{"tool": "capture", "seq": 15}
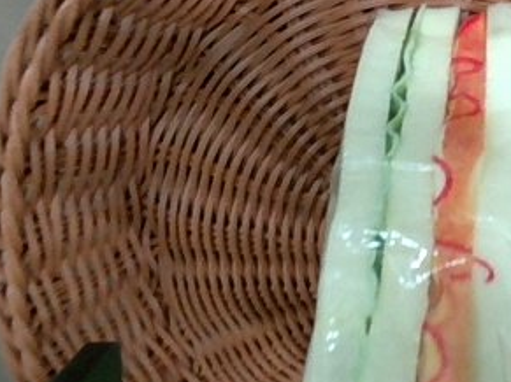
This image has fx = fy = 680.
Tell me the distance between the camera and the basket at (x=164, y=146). Close to 0.265 m.
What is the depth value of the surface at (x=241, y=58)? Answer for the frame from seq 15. About 0.247 m.
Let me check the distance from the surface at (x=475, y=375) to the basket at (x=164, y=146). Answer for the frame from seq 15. Straight line: 0.153 m.
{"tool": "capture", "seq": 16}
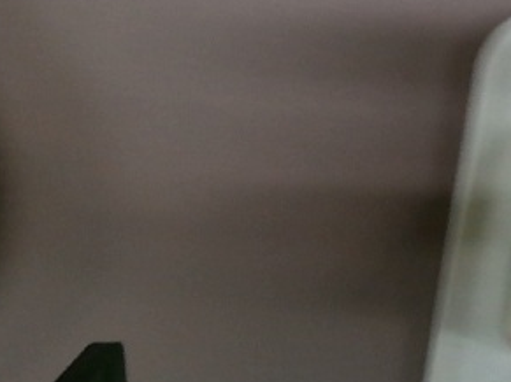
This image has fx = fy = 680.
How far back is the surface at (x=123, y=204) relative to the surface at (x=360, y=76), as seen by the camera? The gap is 0.054 m.
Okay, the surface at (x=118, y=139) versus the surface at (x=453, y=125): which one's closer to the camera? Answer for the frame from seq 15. Going with the surface at (x=453, y=125).
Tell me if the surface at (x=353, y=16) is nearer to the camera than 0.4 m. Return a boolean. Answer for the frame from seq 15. True
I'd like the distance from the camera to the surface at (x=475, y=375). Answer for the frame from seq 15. 0.151 m.
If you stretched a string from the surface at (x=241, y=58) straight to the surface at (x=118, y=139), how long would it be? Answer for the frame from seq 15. Looks like 0.053 m.
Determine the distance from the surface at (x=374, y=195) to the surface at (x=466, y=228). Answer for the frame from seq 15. Somewhere around 0.026 m.
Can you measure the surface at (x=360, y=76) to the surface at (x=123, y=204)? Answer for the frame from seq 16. My estimate is 0.148 m.
